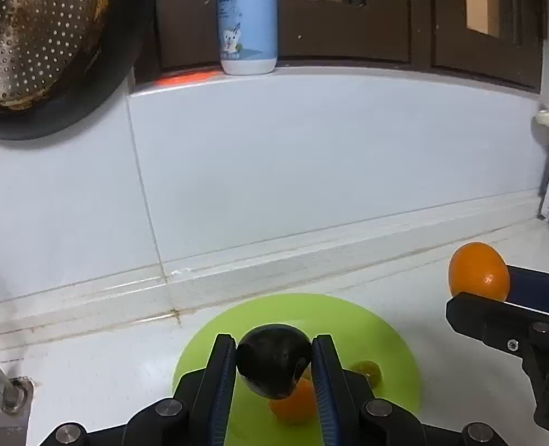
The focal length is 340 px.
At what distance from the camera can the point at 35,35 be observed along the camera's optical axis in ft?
0.612

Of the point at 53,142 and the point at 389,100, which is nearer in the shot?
the point at 53,142

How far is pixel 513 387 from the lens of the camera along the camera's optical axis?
0.247m

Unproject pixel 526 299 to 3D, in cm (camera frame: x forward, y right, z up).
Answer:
(12.7, 12.1, -3.3)

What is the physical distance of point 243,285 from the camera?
39.3cm

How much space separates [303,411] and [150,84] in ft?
1.090

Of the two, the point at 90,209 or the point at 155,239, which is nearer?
the point at 90,209

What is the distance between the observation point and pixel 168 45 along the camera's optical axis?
0.324 metres

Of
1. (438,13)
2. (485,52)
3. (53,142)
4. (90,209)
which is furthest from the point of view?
(485,52)

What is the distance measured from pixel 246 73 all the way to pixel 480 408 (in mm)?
394

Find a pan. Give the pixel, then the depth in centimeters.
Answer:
(28, 27), 18.1 centimeters

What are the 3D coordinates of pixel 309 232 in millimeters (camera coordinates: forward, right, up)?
(410, 42, -11)

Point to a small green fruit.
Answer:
(368,370)

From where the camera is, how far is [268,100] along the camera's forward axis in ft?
1.065

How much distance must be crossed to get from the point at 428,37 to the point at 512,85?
0.244 m

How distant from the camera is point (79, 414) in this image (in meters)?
0.248

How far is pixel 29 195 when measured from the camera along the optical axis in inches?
10.92

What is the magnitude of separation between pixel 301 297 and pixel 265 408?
0.447ft

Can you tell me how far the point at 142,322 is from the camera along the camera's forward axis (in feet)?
1.195
